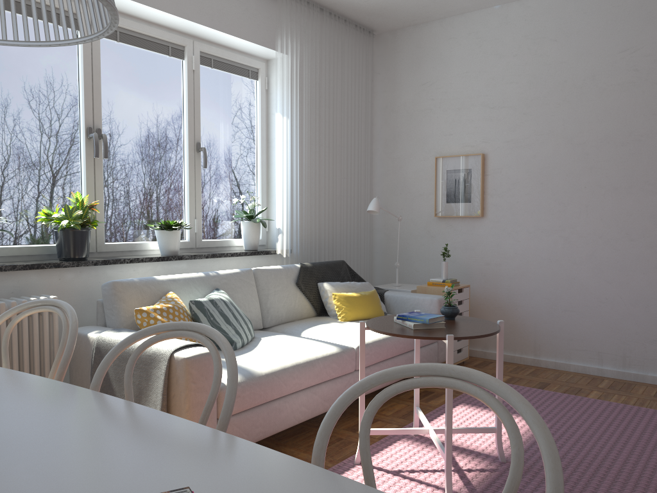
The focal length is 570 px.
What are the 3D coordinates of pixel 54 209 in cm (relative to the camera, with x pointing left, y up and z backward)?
(158, 27, -328)

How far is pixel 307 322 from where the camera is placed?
389 centimetres

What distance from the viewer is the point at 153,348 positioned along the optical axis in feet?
8.11

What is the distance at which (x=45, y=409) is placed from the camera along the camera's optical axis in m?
1.14

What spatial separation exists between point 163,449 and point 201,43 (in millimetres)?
3632

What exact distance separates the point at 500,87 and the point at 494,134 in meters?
0.38

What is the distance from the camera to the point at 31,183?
125 inches

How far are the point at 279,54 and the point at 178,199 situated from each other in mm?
1340

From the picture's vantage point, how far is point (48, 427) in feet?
3.42

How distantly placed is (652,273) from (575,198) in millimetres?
763

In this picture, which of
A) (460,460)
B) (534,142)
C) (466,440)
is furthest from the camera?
(534,142)

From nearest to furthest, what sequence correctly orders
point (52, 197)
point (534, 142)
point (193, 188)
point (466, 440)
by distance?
point (466, 440)
point (52, 197)
point (193, 188)
point (534, 142)

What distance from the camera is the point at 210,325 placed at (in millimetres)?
3011

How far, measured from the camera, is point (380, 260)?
543 centimetres

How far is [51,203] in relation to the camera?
327cm

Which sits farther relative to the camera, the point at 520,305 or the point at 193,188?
the point at 520,305

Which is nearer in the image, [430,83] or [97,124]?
[97,124]

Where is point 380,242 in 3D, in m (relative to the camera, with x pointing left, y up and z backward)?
(-0.49, 0.13, -5.42)

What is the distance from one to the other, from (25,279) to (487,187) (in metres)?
3.48

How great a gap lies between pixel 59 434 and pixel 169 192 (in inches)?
120

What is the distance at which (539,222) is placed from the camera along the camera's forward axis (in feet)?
14.8

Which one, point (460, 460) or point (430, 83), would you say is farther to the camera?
point (430, 83)

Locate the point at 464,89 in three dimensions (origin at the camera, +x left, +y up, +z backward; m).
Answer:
(-1.16, 1.42, -4.83)
